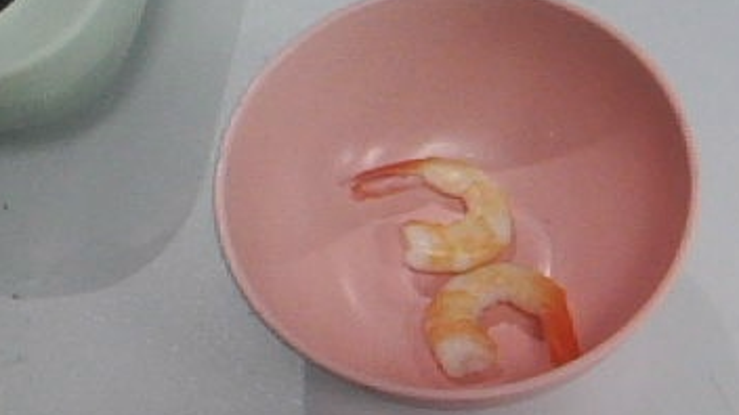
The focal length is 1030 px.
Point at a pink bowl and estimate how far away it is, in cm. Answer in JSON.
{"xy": [496, 76], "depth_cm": 33.1}
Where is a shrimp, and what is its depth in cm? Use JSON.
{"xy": [460, 244], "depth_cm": 33.1}
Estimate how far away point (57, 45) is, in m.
0.308
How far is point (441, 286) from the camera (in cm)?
32.7
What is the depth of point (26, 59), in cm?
30.6
